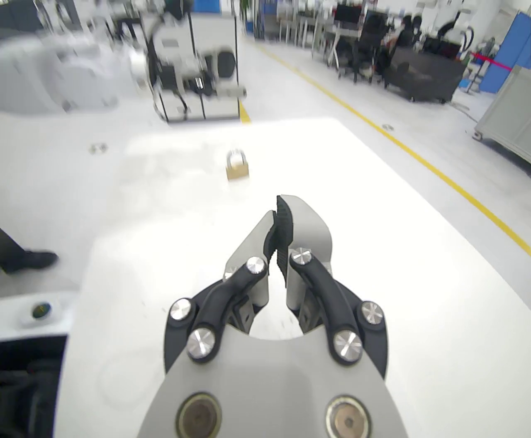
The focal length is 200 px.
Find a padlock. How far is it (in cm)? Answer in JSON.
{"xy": [237, 167], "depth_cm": 39.3}
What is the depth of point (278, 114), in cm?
231.3
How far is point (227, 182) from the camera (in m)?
0.407
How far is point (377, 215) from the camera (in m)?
0.354
